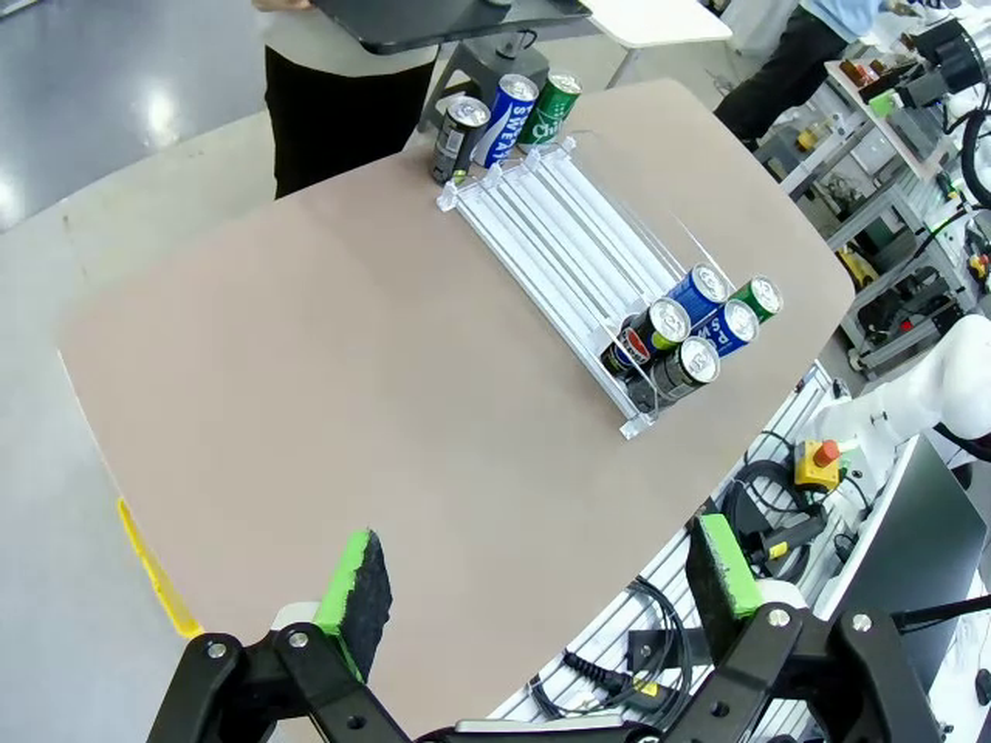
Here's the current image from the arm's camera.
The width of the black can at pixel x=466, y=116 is 0.05 meters.
